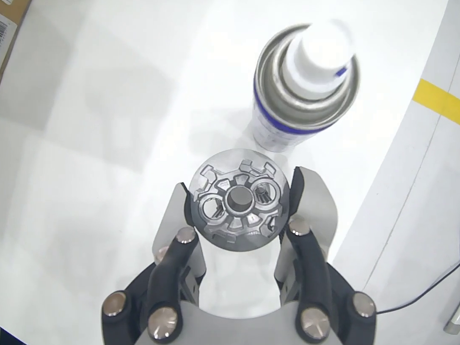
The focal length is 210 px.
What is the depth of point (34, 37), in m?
0.18
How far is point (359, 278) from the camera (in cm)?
76.3
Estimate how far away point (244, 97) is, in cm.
17.6
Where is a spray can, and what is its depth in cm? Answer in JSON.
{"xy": [306, 81], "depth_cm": 6.8}
